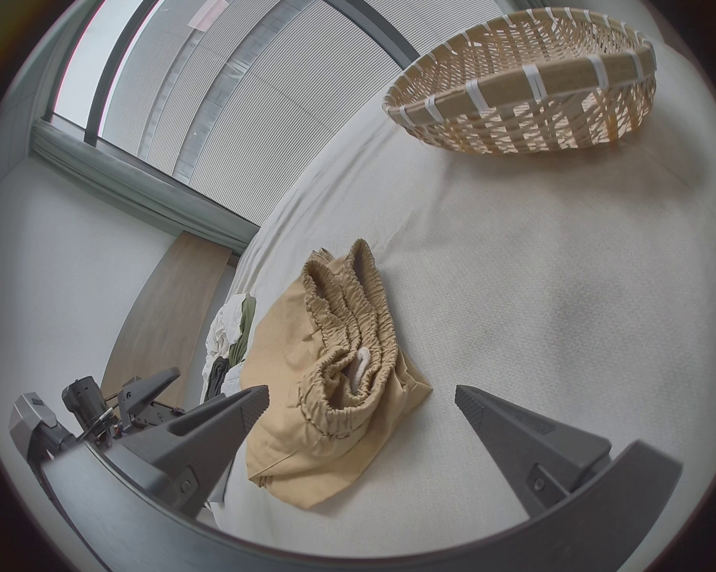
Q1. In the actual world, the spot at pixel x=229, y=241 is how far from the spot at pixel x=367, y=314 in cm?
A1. roughly 143.1 centimetres

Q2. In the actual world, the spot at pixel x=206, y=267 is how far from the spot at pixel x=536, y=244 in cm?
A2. roughly 145.9 centimetres

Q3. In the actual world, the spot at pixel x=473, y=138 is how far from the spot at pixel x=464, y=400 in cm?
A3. roughly 15.5 centimetres

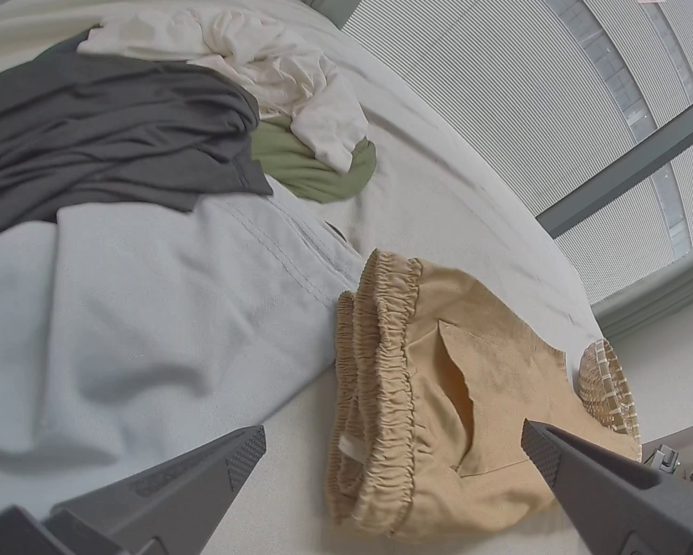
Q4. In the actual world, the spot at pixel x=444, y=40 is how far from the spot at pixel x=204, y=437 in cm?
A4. roughly 129.2 centimetres

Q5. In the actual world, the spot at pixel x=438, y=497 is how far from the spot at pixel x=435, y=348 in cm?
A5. roughly 9.9 centimetres

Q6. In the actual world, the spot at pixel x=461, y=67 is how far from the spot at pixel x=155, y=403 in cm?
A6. roughly 128.9 centimetres

